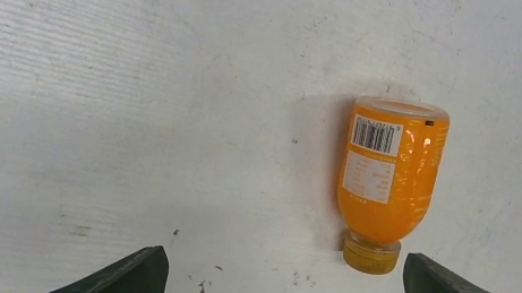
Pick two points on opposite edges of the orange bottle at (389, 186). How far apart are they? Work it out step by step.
Actual span ≈ 6.0 cm
Opposite edges: (341, 176), (431, 196)
Span in the image = √((431 - 341)² + (196 - 176)²) = 92 px
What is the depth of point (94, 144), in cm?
23.6
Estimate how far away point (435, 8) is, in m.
0.332
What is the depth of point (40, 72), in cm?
21.6
